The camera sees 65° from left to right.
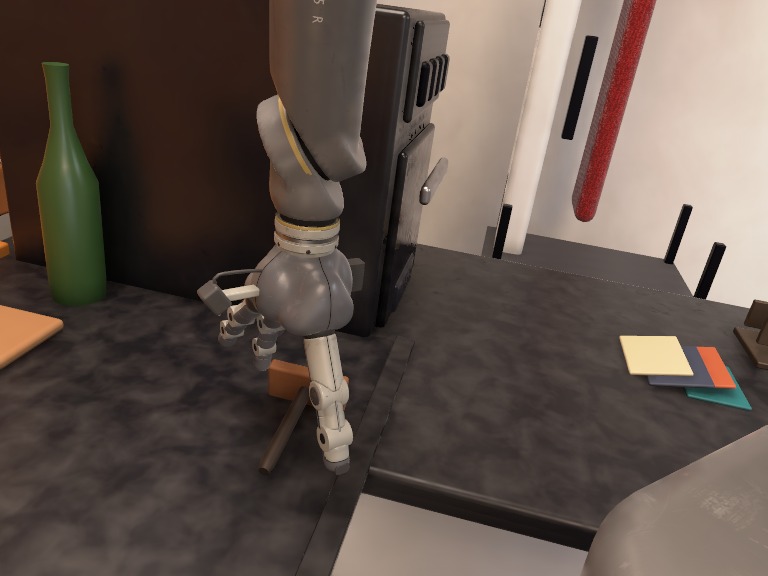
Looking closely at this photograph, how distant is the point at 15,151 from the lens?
0.935 m

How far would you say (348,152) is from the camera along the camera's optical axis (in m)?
0.494

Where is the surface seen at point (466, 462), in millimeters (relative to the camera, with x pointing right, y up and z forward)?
(96, -202, 703)

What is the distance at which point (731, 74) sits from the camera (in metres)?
1.890

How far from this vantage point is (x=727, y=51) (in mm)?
1868

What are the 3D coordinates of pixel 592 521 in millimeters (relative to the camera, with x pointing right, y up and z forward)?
(221, -248, 644)

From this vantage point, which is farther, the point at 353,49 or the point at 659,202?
the point at 659,202

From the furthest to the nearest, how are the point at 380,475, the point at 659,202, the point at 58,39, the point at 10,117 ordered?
the point at 659,202 → the point at 10,117 → the point at 58,39 → the point at 380,475

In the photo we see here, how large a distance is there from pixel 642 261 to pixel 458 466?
1.304m

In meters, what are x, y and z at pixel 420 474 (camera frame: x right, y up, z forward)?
(0.041, -0.208, 0.676)

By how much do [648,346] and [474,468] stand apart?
1.485 feet

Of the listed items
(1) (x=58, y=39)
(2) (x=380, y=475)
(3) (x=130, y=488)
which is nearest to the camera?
(3) (x=130, y=488)

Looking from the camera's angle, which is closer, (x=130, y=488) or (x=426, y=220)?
(x=130, y=488)

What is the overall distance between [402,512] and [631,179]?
1.674 metres

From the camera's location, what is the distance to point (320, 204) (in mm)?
520

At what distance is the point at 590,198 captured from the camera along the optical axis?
173.2 cm

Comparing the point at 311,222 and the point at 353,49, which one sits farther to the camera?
the point at 311,222

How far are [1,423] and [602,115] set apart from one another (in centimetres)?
154.4

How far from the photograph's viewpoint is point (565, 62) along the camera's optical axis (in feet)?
4.882

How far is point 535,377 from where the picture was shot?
88.8cm

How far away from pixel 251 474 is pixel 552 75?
124.9 centimetres

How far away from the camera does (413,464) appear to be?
0.689 meters

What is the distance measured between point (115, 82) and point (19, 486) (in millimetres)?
550
